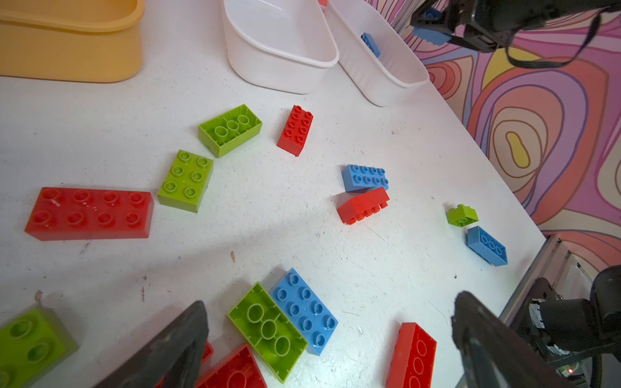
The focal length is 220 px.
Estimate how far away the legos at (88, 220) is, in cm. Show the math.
Physical size ≈ 3.5 cm
Endpoints: (88, 239), (90, 189)
Size in pixels = sqrt((90 - 88)^2 + (239 - 189)^2) = 50 px
Depth = focal length * physical size / size in pixels = 220 * 3.5 / 50 = 15.4 cm
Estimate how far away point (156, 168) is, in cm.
21.1
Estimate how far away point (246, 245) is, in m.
0.215
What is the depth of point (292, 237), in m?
0.238
